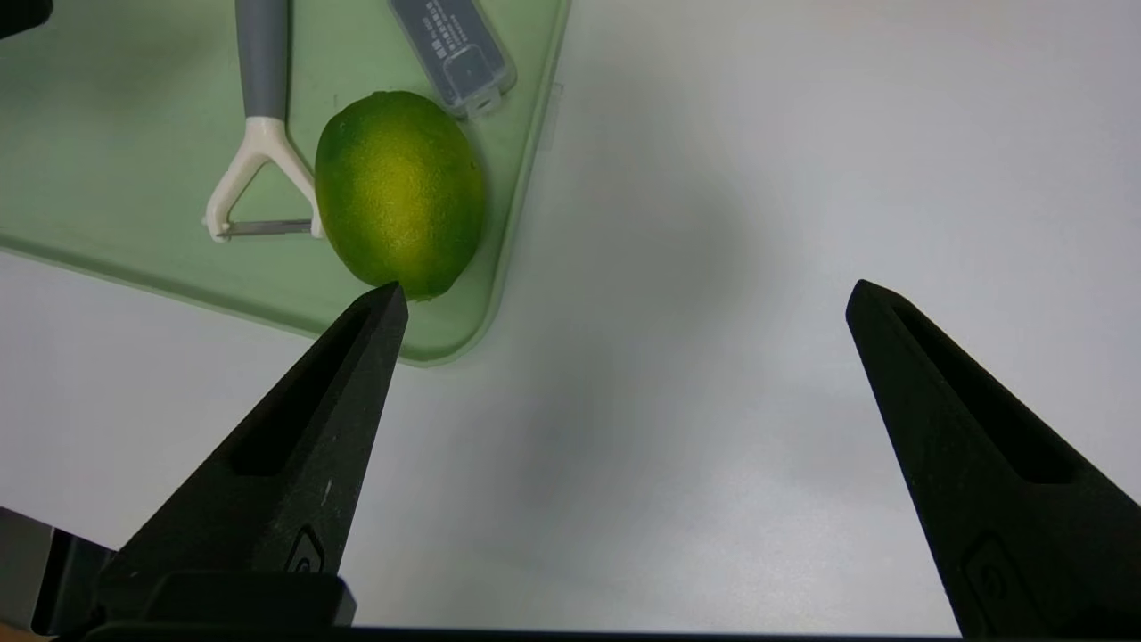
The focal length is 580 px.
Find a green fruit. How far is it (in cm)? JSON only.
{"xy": [398, 172], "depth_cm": 21.1}
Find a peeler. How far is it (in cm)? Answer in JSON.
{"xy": [267, 65], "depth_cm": 27.4}
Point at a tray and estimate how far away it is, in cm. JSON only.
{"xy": [120, 87], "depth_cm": 30.8}
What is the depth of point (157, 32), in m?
0.304
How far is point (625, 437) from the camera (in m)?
0.255
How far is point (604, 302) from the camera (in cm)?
25.8
